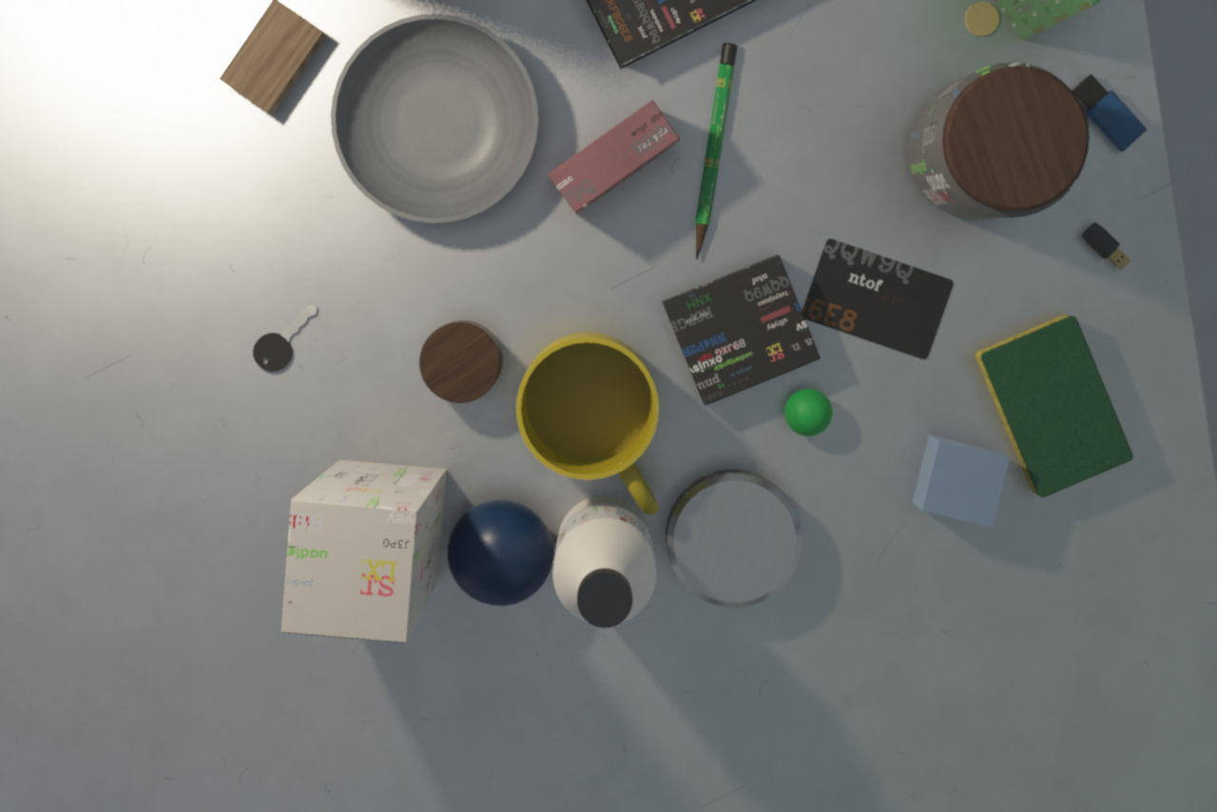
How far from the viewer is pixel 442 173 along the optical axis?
4.533 ft

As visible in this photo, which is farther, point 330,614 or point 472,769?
point 472,769

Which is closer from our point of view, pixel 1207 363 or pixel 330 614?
pixel 330 614

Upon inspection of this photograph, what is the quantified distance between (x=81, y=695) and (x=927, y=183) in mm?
629

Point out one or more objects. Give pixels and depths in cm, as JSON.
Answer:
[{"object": "mug", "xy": [590, 411], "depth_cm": 139.3}, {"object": "can", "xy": [733, 538], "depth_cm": 136.8}]

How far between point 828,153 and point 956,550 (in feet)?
0.876

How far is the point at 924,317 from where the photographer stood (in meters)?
1.393

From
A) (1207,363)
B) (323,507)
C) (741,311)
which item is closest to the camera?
(323,507)

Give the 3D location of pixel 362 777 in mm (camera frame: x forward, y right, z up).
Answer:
(1414, -159, -240)

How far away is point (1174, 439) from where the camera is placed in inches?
55.11

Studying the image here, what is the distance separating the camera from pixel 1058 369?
1.370 m

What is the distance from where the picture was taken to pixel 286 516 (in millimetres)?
1402

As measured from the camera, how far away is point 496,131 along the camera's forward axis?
1.378 meters

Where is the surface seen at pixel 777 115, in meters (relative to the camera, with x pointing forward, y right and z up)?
(1.384, 0.107, 0.184)

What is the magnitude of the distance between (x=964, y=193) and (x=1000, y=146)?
1.40 inches

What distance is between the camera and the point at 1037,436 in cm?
137.3

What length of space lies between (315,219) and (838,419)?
357 millimetres

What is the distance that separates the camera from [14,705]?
141.0 cm
